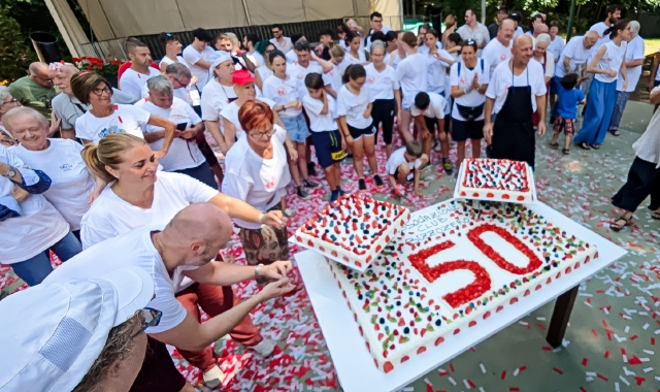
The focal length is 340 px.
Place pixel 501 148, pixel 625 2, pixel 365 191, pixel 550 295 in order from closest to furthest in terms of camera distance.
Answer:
pixel 550 295, pixel 501 148, pixel 365 191, pixel 625 2

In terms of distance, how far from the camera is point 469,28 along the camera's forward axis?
309 inches

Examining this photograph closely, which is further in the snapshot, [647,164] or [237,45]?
[237,45]

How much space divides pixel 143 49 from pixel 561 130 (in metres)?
7.06

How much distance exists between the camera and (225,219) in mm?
1856

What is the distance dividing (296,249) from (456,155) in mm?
3479

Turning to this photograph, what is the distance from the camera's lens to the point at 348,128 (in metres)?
4.89

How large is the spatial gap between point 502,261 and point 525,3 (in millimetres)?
18662

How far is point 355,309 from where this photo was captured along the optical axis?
2152 mm

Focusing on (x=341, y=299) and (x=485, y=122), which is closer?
(x=341, y=299)

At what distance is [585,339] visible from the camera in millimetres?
2836

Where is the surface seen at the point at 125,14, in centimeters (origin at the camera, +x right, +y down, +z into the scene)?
(-815, -721, 1356)

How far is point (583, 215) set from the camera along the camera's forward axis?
425 cm

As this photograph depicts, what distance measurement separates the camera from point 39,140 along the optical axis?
2.88 metres

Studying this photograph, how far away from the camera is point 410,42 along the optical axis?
210 inches

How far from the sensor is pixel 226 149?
4234 millimetres

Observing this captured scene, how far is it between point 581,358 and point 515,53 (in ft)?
10.4

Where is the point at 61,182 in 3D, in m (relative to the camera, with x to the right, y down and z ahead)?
(-2.39, -0.12, 3.03)

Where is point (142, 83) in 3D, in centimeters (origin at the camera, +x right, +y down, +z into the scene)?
(-276, -167, 503)

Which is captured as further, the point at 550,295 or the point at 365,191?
the point at 365,191

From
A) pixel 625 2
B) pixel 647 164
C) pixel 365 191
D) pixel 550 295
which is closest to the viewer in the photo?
pixel 550 295

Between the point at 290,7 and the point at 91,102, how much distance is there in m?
14.3

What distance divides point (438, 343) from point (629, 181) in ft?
11.1
